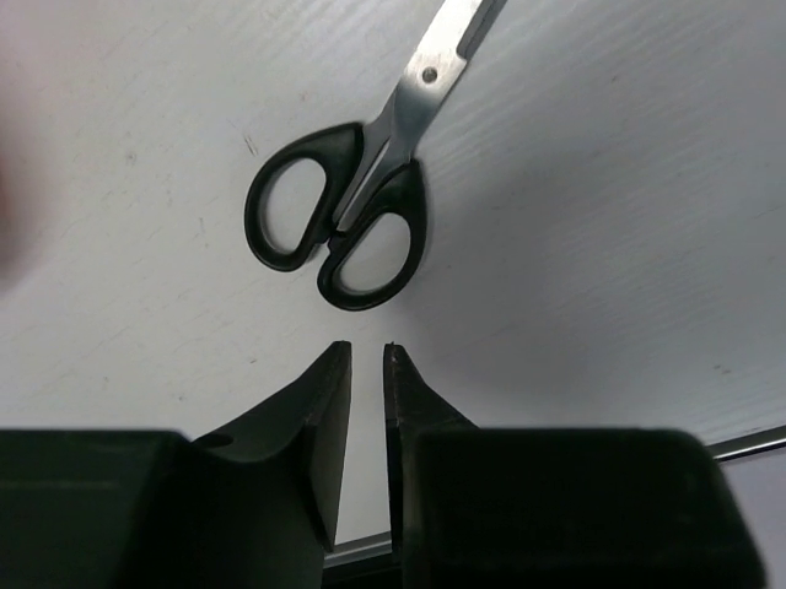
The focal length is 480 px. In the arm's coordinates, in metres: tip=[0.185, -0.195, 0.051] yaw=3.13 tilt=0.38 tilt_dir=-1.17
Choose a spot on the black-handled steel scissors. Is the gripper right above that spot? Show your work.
Black-handled steel scissors: pixel (372, 171)
Where the gripper would land: (386, 292)
Offset right in the image ~ -0.005 m
Offset up in the image ~ 0.046 m
Image right, in the arm's axes = (cos(yaw), sin(yaw)) = (cos(3.13), sin(3.13)) = (-1.000, 0.012)
Image up, in the arm's axes = (-sin(yaw), cos(yaw)) = (-0.012, -1.000)
Move = offset right * image right + offset up * image up = -0.005 * (-1.000, 0.012) + 0.046 * (-0.012, -1.000) = (0.004, -0.046) m
New position = tip + move = (0.185, -0.195) + (0.004, -0.046) = (0.189, -0.241) m
Length of the move = sqrt(0.004**2 + (-0.046)**2) = 0.046 m
Lined up (within 0.02 m)? 0.046 >= 0.02, so no
